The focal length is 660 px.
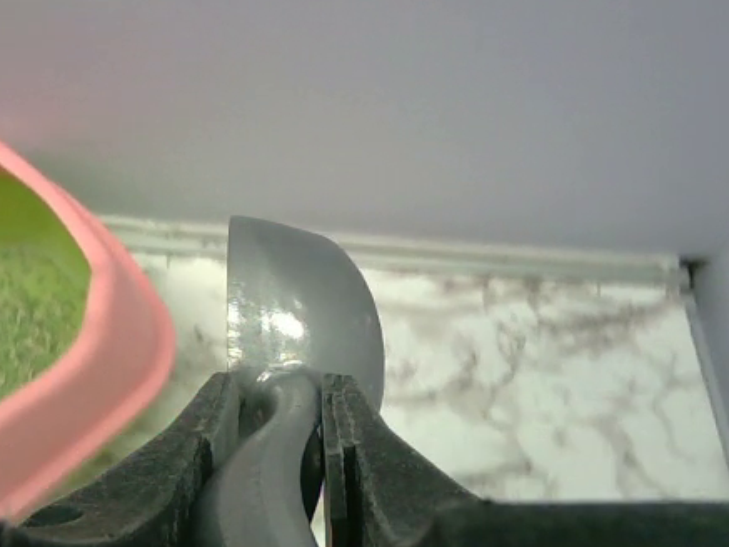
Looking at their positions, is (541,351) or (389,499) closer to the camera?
(389,499)

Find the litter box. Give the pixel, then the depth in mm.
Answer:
(109,352), 407 mm

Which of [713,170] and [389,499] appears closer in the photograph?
[389,499]

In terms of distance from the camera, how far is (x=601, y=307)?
641 millimetres

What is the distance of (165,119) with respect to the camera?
528 mm

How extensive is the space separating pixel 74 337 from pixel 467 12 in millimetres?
404

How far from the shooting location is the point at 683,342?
0.632 meters

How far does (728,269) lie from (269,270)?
639 millimetres

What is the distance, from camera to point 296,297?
15.6 cm

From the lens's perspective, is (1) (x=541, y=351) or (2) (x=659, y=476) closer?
(2) (x=659, y=476)

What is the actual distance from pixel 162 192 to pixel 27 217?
0.122 metres

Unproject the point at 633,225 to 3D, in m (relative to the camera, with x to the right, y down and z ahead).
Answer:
(0.257, -0.045, 0.655)

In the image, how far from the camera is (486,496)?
1.729 ft

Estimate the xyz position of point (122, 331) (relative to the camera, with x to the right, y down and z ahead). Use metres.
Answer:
(-0.157, 0.037, 0.414)

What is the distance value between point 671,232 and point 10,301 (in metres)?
0.623

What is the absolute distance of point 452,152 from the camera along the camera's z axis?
566 mm

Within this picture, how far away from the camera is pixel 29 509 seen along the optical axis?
0.402 meters

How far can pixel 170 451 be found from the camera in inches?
3.72

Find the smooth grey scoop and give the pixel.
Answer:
(301,302)
